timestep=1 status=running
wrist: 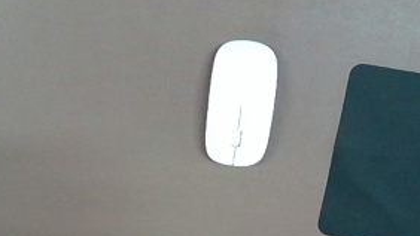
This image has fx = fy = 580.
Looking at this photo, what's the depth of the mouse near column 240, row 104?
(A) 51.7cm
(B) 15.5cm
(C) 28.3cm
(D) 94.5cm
(A) 51.7cm
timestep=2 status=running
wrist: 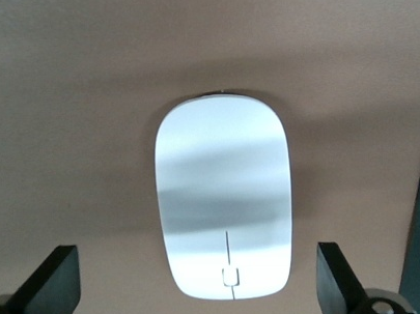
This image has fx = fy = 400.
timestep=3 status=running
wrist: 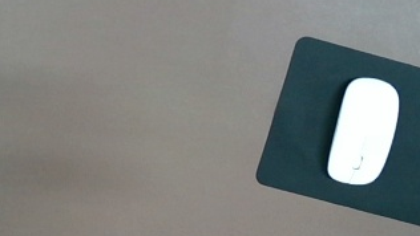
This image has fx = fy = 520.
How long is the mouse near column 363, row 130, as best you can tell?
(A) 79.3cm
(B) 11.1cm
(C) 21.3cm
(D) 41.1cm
(B) 11.1cm
